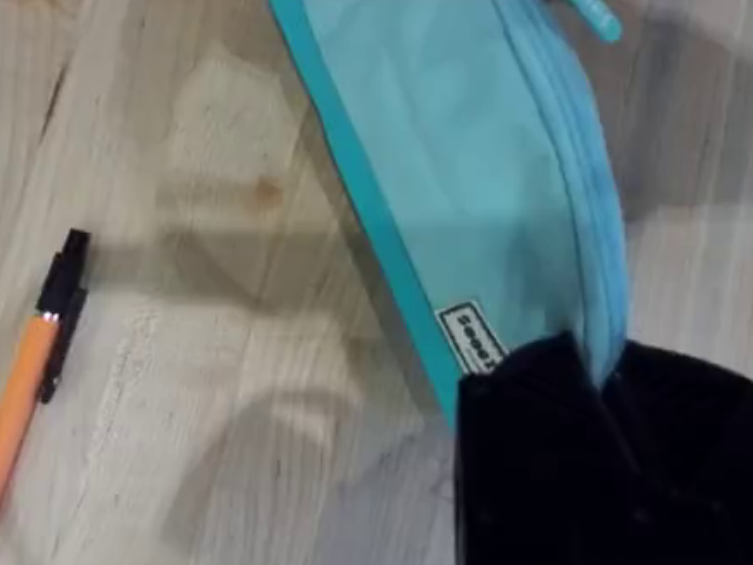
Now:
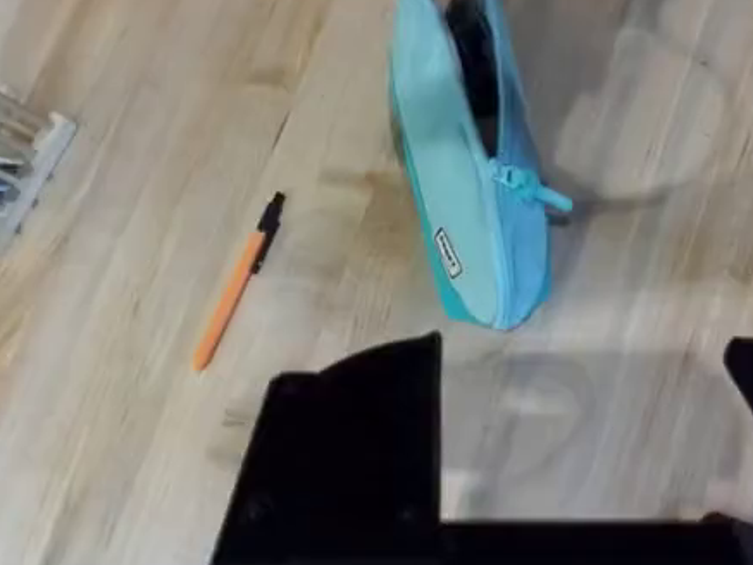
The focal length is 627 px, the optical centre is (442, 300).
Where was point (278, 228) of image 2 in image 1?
[83, 301]
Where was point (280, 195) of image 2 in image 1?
[77, 235]
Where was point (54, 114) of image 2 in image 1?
out of view
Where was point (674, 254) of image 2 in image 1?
[751, 295]
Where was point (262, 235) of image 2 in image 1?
[51, 321]
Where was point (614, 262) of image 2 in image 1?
[677, 315]
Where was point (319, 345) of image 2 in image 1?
[209, 521]
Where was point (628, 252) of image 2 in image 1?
[693, 298]
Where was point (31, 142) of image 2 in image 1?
out of view
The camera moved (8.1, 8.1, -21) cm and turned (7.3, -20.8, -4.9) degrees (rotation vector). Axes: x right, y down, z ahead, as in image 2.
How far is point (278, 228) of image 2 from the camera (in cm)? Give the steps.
Match in image 1: (83, 301)
Lens distortion: small
Without the rotation = (83, 301) rotated by (-7.3, 20.8, 4.9) degrees = (340, 359)
Shift in y = 359 - 228 = 131 px
Pixels from centre = 359 - 300 = 59 px
Depth = (focal length * move down - pixels from centre * move ahead) / shift = (627 * 8.1 - 59 * (-21)) / 131 = (5078.7 - (-1239)) / 131 = 6317.7 / 131 = 48.2 cm
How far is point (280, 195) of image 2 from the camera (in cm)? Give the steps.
Match in image 1: (77, 235)
Lens distortion: small
Without the rotation = (77, 235) rotated by (-7.3, 20.8, 4.9) degrees = (342, 301)
Shift in y = 301 - 195 = 106 px
Pixels from centre = 301 - 300 = 1 px
Depth = (focal length * move down - pixels from centre * move ahead) / shift = (627 * 8.1 - 1 * (-21)) / 106 = (5078.7 - (-21)) / 106 = 5099.7 / 106 = 48.1 cm
